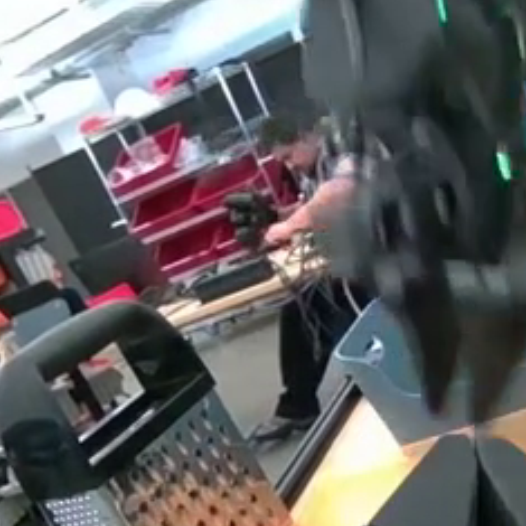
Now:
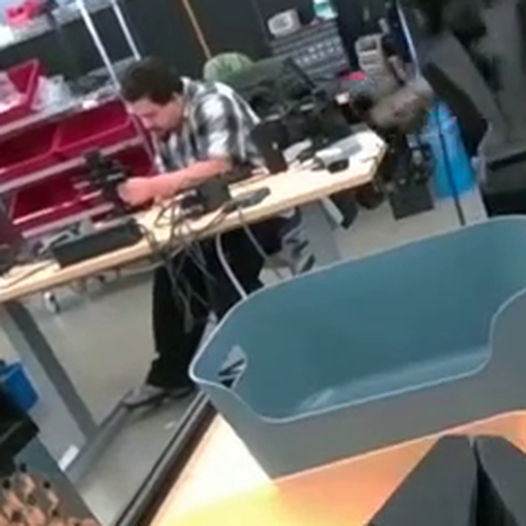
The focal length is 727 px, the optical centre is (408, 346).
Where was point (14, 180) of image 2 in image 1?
[158, 232]
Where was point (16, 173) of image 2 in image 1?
[160, 226]
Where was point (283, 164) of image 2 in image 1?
hidden
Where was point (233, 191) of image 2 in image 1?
hidden
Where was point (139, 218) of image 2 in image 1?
[272, 257]
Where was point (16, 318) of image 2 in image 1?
hidden
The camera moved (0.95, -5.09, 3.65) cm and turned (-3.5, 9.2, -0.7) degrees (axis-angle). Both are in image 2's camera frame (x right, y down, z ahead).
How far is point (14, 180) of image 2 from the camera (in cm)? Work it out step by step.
Match in image 1: (158, 232)
Lens distortion: small
With the camera's turn undone = (158, 232) rotated by (3.5, -9.2, 0.7) degrees = (16, 172)
Parallax in y = 172 - 180 = -8 px, too small to triangulate
Depth ≈ 432.8 cm
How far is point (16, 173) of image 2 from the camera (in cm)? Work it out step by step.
Match in image 1: (160, 226)
Lens distortion: small
With the camera's turn undone = (160, 226) rotated by (3.5, -9.2, 0.7) degrees = (19, 165)
Parallax in y = 165 - 173 = -8 px, too small to triangulate
Depth ≈ 436.0 cm
